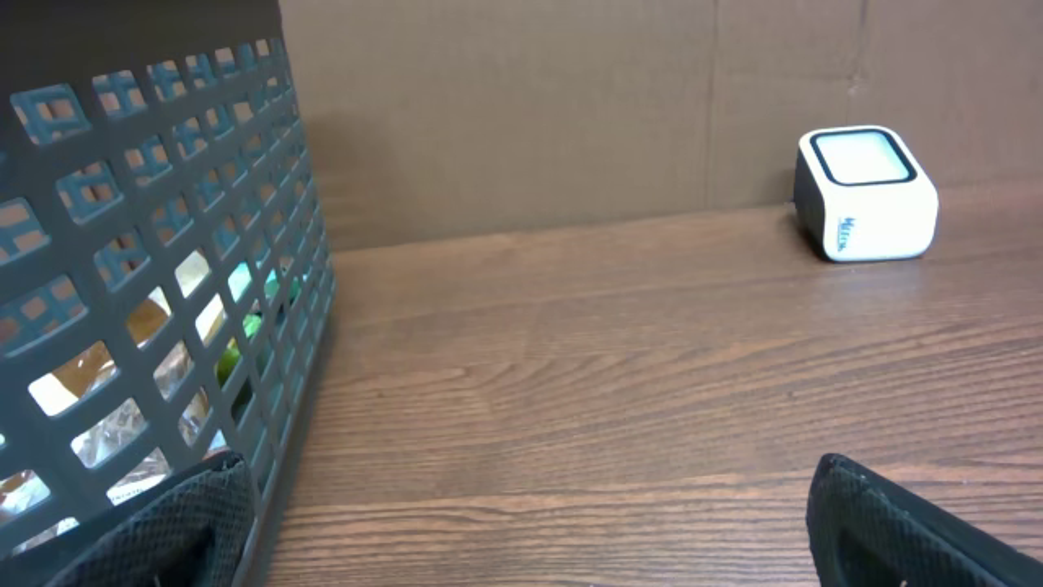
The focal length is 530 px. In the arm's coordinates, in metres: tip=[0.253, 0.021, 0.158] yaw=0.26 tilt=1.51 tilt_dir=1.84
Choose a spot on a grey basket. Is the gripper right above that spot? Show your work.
Grey basket: at (171, 194)
Going straight down, the gripper lands: below the picture
Offset right in the picture ≈ -0.132 m
Offset up in the picture ≈ 0.125 m
Picture right, in the arm's axes = (cos(yaw), sin(yaw)) = (cos(0.26), sin(0.26)) = (0.966, 0.257)
Picture up, in the arm's axes = (-sin(yaw), cos(yaw)) = (-0.257, 0.966)
Move = offset right × picture right + offset up × picture up = -0.132 × (0.966, 0.257) + 0.125 × (-0.257, 0.966) = (-0.160, 0.087) m
New position = tip + move = (0.253, 0.021) + (-0.160, 0.087) = (0.093, 0.108) m
Length of the move = √((-0.160)² + 0.087²) = 0.182 m
Lined up (within 0.02 m)? 0.182 ≥ 0.02, so no
